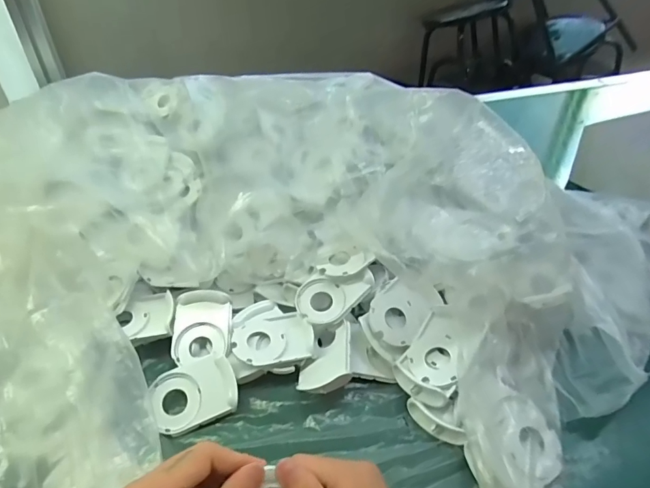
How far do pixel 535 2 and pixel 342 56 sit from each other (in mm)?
927

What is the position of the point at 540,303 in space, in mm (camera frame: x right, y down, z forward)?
(222, 61, 448)

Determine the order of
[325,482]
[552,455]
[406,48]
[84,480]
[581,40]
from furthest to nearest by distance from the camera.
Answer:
[406,48] → [581,40] → [552,455] → [84,480] → [325,482]

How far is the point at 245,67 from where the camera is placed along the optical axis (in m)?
2.26

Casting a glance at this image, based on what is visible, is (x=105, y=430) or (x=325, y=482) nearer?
(x=325, y=482)

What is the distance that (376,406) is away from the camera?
0.40 m

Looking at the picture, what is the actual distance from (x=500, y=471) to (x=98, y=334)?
0.35 meters

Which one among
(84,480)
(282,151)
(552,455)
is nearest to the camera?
(84,480)

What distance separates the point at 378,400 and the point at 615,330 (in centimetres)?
22.3

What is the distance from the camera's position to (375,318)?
0.43 meters

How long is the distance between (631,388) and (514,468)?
0.13 m

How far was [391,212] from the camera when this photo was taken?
421 mm

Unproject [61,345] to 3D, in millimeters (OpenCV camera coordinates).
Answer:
(-219, 84, 351)

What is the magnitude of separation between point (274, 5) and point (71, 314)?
2.10 m

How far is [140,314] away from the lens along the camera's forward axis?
0.45m

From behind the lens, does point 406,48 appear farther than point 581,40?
Yes

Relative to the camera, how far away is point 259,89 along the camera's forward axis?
23.26 inches

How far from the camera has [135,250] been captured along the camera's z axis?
0.48 metres

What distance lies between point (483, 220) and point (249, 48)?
6.828ft

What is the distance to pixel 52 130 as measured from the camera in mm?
512

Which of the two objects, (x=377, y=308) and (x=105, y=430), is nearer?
(x=105, y=430)

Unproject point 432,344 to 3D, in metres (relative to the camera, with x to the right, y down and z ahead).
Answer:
(0.103, 0.096, 0.416)

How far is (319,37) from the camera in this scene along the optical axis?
2160mm
